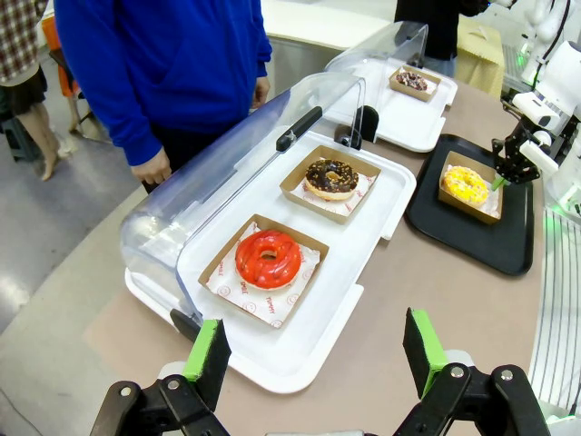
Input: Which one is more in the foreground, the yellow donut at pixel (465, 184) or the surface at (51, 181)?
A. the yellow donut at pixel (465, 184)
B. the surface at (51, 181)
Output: A
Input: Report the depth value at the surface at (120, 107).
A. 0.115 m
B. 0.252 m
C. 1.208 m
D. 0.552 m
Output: D
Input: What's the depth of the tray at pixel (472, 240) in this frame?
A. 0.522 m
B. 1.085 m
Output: A
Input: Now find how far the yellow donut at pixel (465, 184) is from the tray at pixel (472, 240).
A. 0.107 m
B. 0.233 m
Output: A
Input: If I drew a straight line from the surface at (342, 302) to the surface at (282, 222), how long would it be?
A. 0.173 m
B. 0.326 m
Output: A
